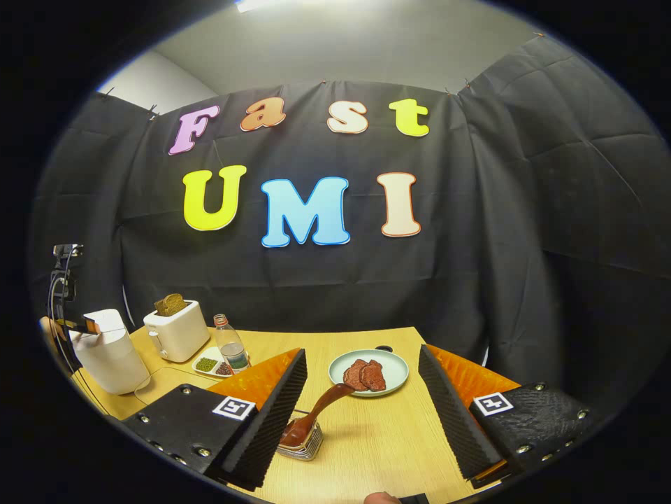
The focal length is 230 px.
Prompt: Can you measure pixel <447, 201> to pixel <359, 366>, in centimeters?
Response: 80.4 cm.

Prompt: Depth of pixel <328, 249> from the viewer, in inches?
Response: 35.8 in.

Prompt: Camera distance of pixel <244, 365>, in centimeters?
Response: 44.3 cm.

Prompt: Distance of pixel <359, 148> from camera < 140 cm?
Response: Yes.

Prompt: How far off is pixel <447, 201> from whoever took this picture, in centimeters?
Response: 86.3 cm.

